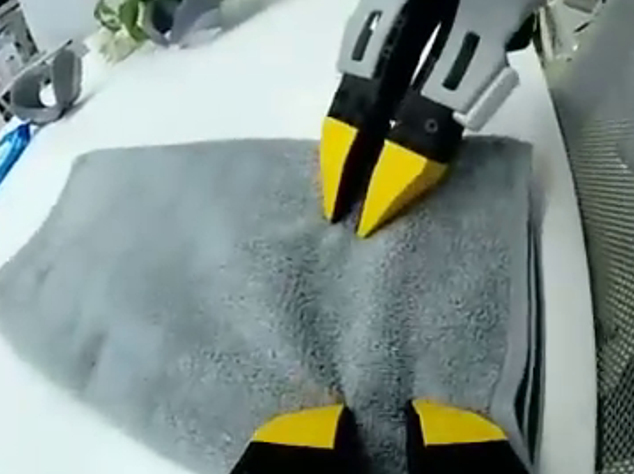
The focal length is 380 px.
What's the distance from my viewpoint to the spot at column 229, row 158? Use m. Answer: roughly 0.222 m
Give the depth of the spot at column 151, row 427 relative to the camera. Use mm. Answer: roughly 129 mm
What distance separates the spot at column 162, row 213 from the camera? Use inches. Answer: roughly 8.4 in
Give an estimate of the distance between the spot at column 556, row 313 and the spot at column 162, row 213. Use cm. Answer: roughly 21.4 cm
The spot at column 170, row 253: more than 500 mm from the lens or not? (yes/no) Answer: no
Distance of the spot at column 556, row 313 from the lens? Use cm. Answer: roughly 12.9 cm
